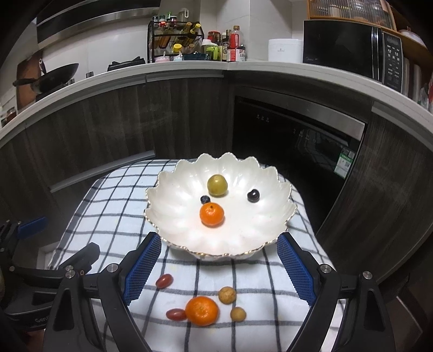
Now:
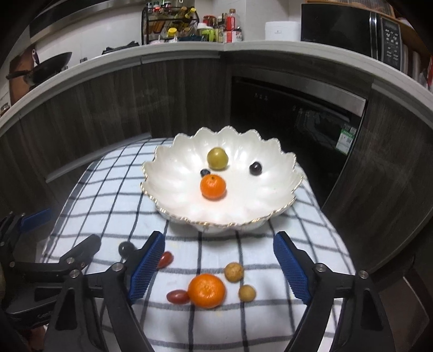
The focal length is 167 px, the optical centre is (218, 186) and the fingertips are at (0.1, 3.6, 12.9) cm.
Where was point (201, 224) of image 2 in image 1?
[198, 254]
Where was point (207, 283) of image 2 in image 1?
[202, 305]
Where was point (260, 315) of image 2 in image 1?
[249, 333]
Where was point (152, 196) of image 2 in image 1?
[154, 224]
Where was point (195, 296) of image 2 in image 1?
[191, 315]
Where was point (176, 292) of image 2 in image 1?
[174, 310]
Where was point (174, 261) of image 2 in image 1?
[174, 283]
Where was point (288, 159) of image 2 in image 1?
[285, 188]
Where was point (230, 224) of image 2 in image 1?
[224, 254]
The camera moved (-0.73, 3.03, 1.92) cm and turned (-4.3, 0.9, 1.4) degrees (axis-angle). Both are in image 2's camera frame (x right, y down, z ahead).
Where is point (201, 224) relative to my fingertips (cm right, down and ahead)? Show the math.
In image 1: (198, 254)
Lens distortion: too large to triangulate
Depth ≈ 19.3 cm
Right of the camera = (x - centre x) · depth / focal length = (201 - 218) · 19.3 / 167 = -2.0 cm
Down from the camera = (y - centre y) · depth / focal length = (224 - 186) · 19.3 / 167 = 4.4 cm
Offset = (right, down, depth) - fingertips = (-2.0, 4.4, 19.3) - (0.1, 3.6, 12.9) = (-2.1, 0.8, 6.4) cm
Would the fingertips close on that exact spot? no
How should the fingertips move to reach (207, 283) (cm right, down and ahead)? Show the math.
In image 1: (202, 305)
Lens distortion: too large to triangulate
Depth ≈ 16.8 cm
Right of the camera ≈ -1.3 cm
Down from the camera ≈ 11.0 cm
Offset = (right, down, depth) - fingertips = (-1.3, 11.0, 16.8) - (0.1, 3.6, 12.9) = (-1.4, 7.4, 3.9) cm
Would the fingertips close on that exact spot? no
